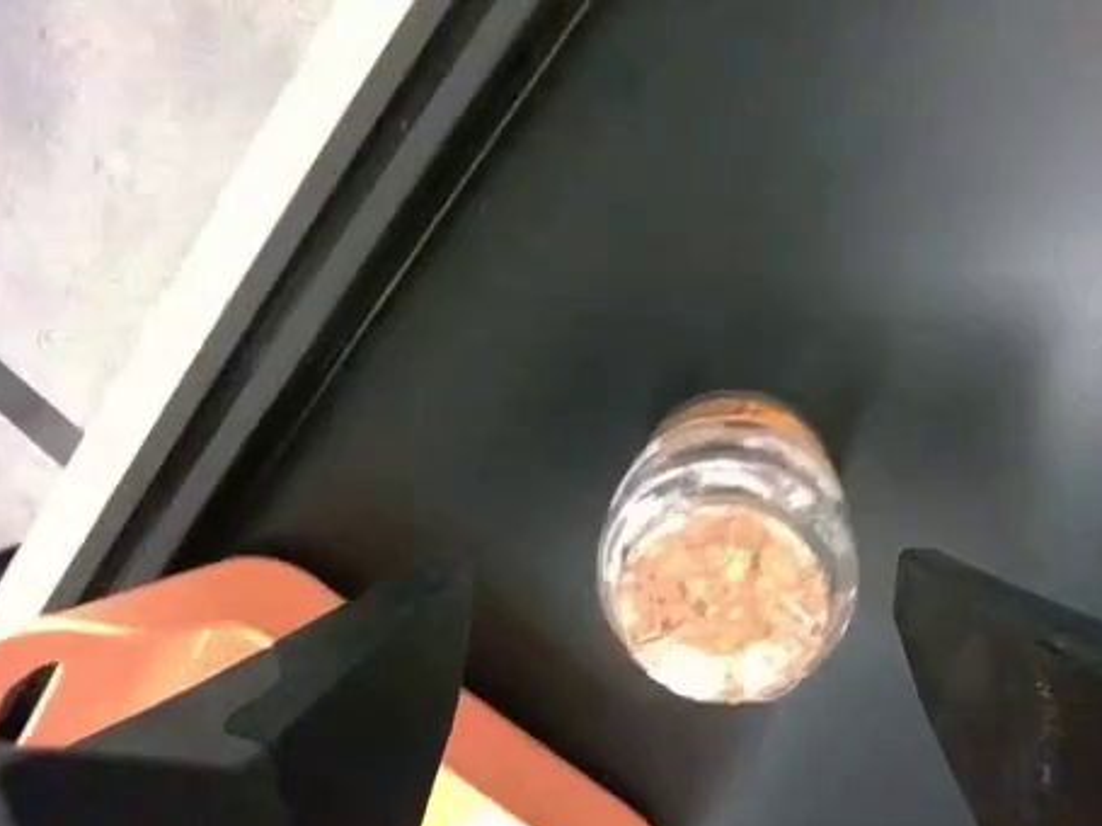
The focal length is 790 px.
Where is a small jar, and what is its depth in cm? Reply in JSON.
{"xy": [730, 546], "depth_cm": 10.6}
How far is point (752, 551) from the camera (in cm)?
10.5
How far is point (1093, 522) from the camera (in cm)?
15.4
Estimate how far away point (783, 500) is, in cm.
10.9
